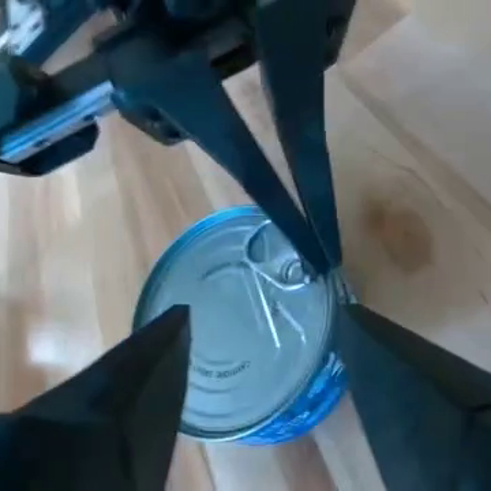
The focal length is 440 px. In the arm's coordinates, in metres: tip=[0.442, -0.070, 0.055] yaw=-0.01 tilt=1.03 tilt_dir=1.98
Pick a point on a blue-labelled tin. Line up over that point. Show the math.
Blue-labelled tin: at (265, 370)
Spot straight below the gripper: (324, 360)
Offset right in the image ~ -0.021 m
Offset up in the image ~ 0.001 m
Image right, in the arm's axes = (cos(yaw), sin(yaw)) = (cos(-0.01), sin(-0.01)) = (1.000, -0.010)
Image up, in the arm's axes = (-sin(yaw), cos(yaw)) = (0.010, 1.000)
Move = offset right * image right + offset up * image up = -0.021 * (1.000, -0.010) + 0.001 * (0.010, 1.000) = (-0.021, 0.001) m
Goal = tip + move = (0.442, -0.070) + (-0.021, 0.001) = (0.421, -0.069) m
Distance to move = sqrt((-0.021)**2 + 0.001**2) = 0.021 m
Lined up before moving (within 0.02 m)? 0.021 >= 0.02, so no
